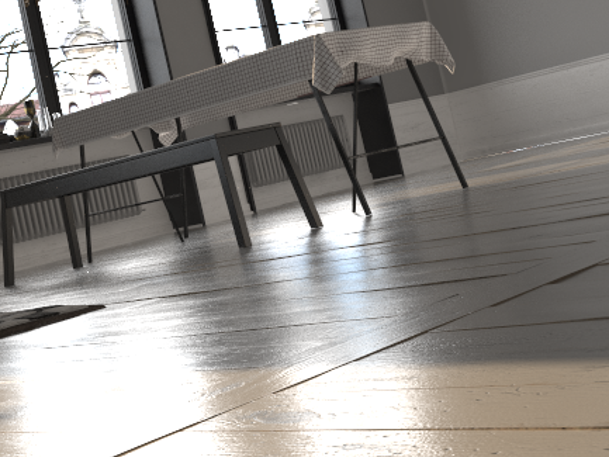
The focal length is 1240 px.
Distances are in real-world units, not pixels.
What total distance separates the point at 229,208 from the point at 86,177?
90cm

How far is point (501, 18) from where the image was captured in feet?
34.5

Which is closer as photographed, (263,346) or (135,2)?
(263,346)

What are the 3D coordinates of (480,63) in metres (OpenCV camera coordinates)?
(1.48, -1.40, 10.72)

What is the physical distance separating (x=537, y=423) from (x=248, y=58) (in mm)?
4439

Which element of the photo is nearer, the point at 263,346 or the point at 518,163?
the point at 263,346

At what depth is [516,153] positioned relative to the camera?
940cm

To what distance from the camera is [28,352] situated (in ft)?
8.65

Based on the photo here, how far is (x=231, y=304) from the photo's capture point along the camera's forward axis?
2.73 metres

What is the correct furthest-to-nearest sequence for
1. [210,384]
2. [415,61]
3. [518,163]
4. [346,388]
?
[518,163] > [415,61] > [210,384] > [346,388]

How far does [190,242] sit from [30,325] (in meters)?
3.19

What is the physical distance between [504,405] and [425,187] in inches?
224

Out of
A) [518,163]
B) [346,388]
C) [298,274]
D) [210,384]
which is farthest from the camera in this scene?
[518,163]

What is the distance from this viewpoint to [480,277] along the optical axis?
227cm

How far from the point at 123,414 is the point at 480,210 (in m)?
2.60

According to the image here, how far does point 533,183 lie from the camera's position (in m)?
4.94

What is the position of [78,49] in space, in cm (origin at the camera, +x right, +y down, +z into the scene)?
(-874, -690, 4733)

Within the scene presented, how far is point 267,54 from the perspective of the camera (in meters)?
5.37

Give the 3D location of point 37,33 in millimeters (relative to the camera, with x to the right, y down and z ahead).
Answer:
(-1768, -1292, 8067)

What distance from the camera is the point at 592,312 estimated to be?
1.64 m

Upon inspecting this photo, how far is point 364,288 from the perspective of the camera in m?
2.48

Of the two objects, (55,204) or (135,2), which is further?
(135,2)

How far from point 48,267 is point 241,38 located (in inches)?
1879
